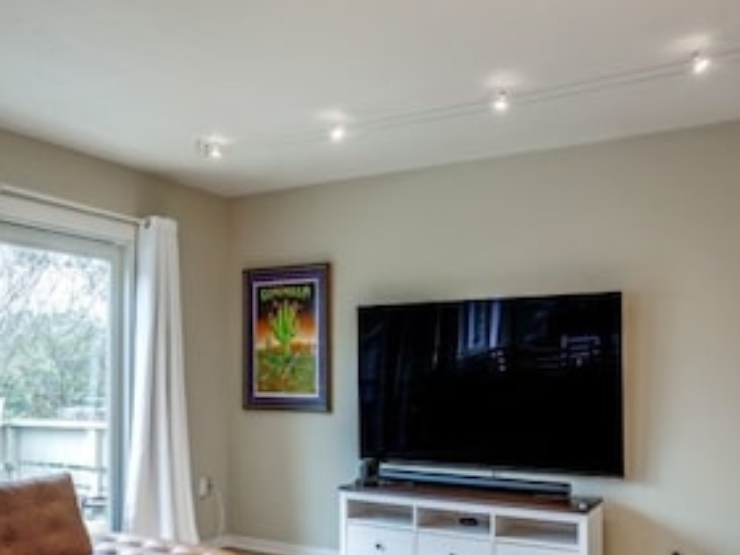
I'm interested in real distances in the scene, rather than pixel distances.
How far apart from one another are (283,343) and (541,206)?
1802 mm

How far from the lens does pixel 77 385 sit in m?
4.16

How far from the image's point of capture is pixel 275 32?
2851 mm

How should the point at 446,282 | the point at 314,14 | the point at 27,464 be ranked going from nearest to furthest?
the point at 314,14 → the point at 27,464 → the point at 446,282

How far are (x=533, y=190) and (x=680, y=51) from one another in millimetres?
1337

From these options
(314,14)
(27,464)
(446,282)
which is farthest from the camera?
(446,282)

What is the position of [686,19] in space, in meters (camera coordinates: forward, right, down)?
(2.98, 1.05, -0.87)

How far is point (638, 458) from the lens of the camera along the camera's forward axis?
413 cm

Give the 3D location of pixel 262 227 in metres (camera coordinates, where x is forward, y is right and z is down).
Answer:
(5.22, -0.77, -0.33)

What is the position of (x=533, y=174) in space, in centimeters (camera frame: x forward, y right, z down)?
(452, 86, -54)

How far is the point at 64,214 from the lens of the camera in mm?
4017

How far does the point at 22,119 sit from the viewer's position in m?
3.61

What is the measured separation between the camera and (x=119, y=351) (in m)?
4.43

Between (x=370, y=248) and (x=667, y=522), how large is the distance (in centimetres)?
222

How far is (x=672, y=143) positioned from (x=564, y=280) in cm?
83

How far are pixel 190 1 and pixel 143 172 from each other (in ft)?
7.33

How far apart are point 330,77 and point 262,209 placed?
2034 mm

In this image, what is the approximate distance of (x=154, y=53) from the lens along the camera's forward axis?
295 cm

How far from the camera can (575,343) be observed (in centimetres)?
416

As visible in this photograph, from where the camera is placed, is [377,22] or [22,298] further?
[22,298]

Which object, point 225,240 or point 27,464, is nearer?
point 27,464

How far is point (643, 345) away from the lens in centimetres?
419

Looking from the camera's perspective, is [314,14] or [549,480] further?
[549,480]
